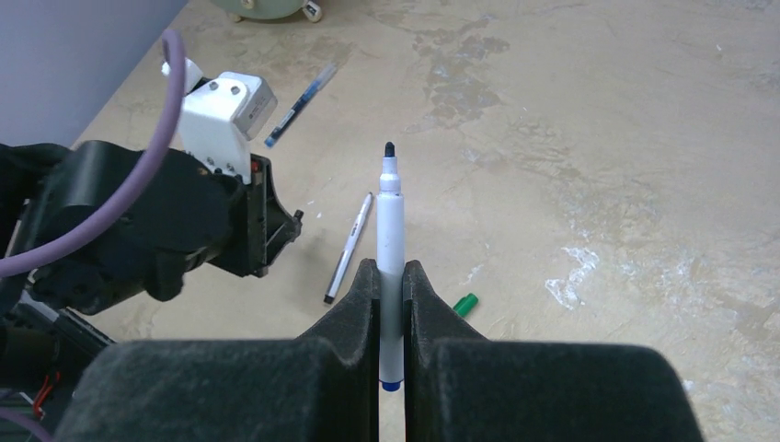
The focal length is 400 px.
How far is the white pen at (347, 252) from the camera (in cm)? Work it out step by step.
Real size ~ 12.9 cm
Edge pixels: (327, 303), (371, 193)
Apparent size = sqrt((371 - 327)**2 + (303 - 193)**2) = 118 px
Distance from the camera = focal length * real size / apparent size = 400 * 12.9 / 118 = 43.7 cm
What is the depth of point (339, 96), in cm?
52.6
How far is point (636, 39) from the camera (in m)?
0.446
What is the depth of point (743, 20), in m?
0.422
